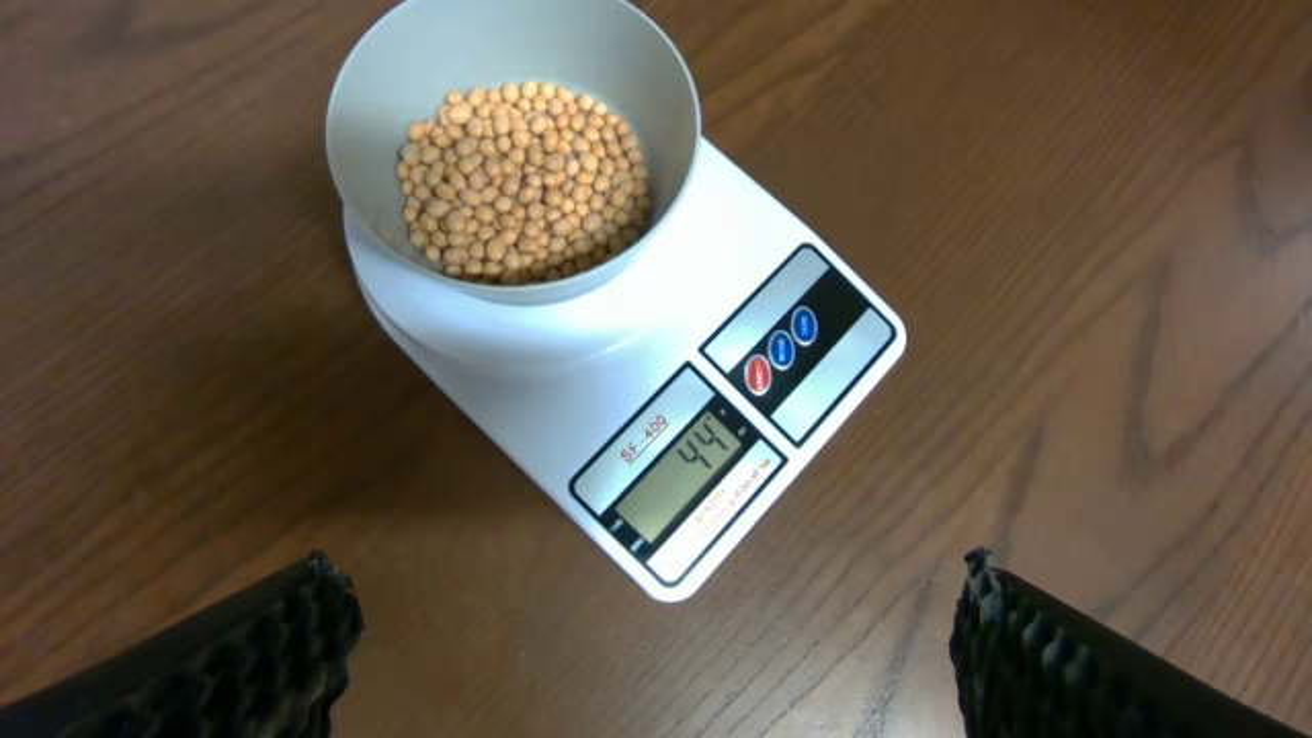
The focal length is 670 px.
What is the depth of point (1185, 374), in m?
0.30
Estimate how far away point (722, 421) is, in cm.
25.9
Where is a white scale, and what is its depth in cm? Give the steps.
Pixel: (663, 390)
Edge pixels: (488, 435), (746, 177)
Span in pixels = √((746 - 488)² + (435 - 177)²) = 365 px
Physical span ≈ 15.0 cm
Distance = focal length × physical span / span in pixels = 670 × 15.0 / 365 = 27.5 cm
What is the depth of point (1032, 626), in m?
0.08
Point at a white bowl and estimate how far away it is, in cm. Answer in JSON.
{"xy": [443, 44], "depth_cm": 23.8}
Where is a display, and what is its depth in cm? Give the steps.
Pixel: (704, 449)
Edge pixels: (633, 525), (724, 427)
Span in pixels = √((724 - 633)² + (525 - 427)²) = 134 px
Physical span ≈ 5.1 cm
Distance = focal length × physical span / span in pixels = 670 × 5.1 / 134 = 25.5 cm
